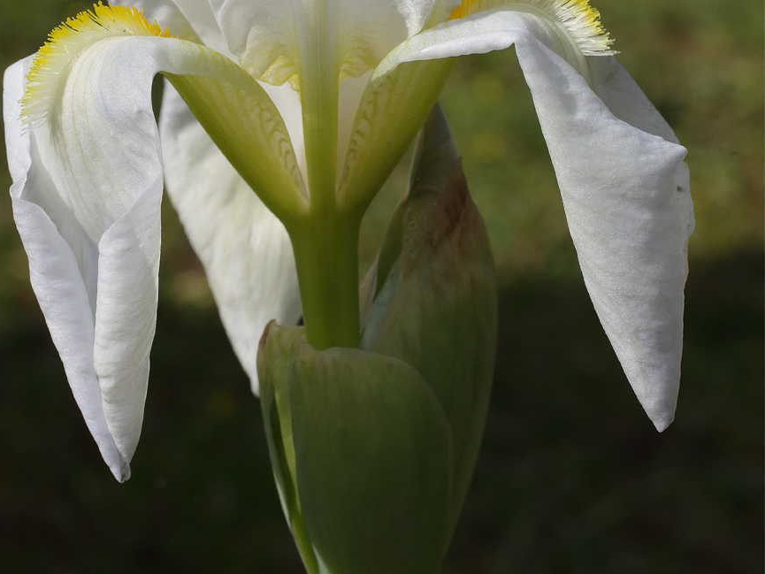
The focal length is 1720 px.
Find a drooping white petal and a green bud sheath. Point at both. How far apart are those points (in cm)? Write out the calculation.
Drooping white petal: at (118, 193), depth ~ 20.8 cm
Green bud sheath: at (439, 294), depth ~ 22.4 cm
Gap in the image plane ~ 4.2 cm
Depth gap = 22.4 - 20.8 = 1.6 cm
Straight-line distance = sqrt(gap in the image plane**2 + depth gap**2) = sqrt(4.2**2 + 1.6**2) = 4.5 cm
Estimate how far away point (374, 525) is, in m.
0.218
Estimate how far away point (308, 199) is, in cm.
22.9
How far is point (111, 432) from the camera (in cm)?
20.0
